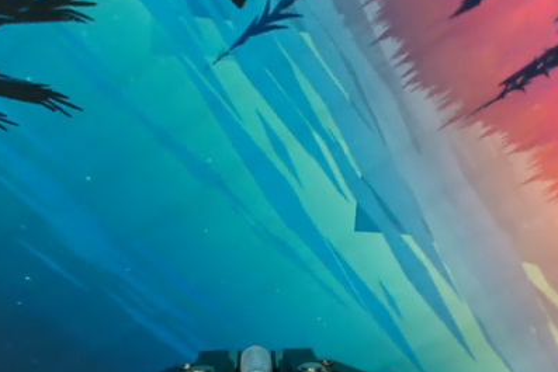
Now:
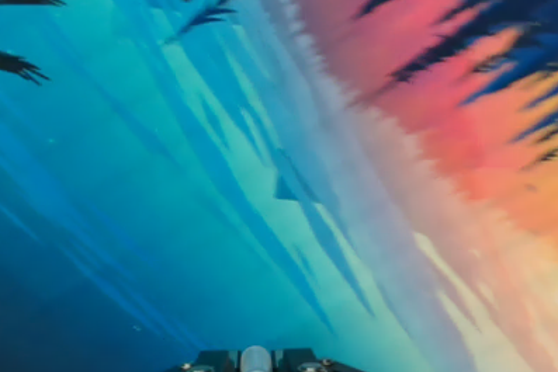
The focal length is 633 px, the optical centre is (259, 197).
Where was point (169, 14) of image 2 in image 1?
[219, 24]
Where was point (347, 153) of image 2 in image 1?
[442, 177]
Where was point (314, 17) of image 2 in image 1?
[401, 16]
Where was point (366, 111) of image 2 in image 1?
[467, 127]
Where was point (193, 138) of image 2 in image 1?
[253, 167]
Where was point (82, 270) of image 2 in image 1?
[131, 315]
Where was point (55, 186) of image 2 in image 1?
[94, 227]
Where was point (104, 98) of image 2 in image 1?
[146, 128]
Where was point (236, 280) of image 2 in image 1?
[308, 320]
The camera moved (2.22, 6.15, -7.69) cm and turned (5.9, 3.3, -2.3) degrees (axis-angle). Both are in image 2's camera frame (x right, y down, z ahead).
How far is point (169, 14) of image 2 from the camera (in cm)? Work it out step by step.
In image 1: (219, 24)
Lens distortion: small
With the camera's turn undone = (219, 24) rotated by (-5.9, -3.3, 2.3) degrees = (189, 90)
Parallax in y = 90 - 14 = 76 px
Pixels from centre = 90 - 197 = -107 px
Depth = (focal length * move down - pixels from centre * move ahead) / parallax = (633 * 6.15 - (-107) * (-7.69)) / 76 = (3892.95 - 822.83) / 76 = 3070.12 / 76 = 40.4 cm
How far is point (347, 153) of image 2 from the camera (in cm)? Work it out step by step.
In image 1: (442, 177)
Lens distortion: small
With the camera's turn undone = (442, 177) rotated by (-5.9, -3.3, 2.3) degrees = (403, 249)
Parallax in y = 249 - 153 = 96 px
Pixels from centre = 249 - 197 = 52 px
Depth = (focal length * move down - pixels from centre * move ahead) / parallax = (633 * 6.15 - 52 * (-7.69)) / 96 = (3892.95 - (-399.88)) / 96 = 4292.83 / 96 = 44.7 cm
